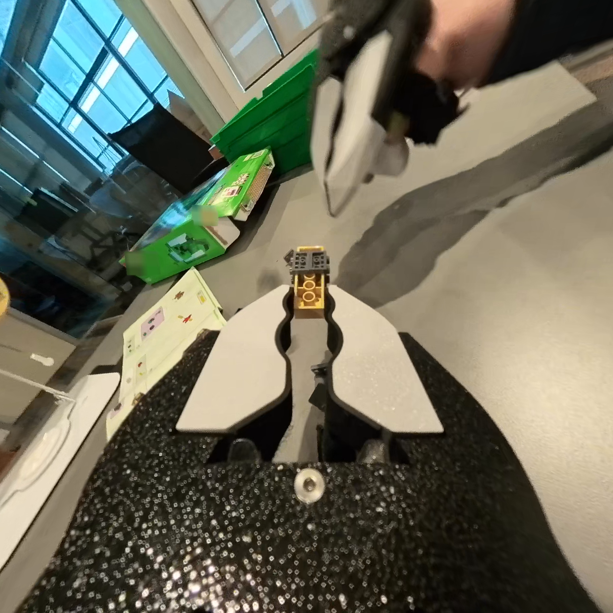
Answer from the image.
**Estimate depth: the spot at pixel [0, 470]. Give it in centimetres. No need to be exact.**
The depth is 161 cm.

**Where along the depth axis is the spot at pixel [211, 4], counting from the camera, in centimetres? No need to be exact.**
Roughly 303 cm from the viewpoint.

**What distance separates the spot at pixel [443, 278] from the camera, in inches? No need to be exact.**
It's 8 in away.

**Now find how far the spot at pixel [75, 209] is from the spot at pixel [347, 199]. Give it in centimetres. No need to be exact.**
Best guess: 543 cm.

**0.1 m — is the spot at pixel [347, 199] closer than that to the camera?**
no

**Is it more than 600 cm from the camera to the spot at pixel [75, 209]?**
no

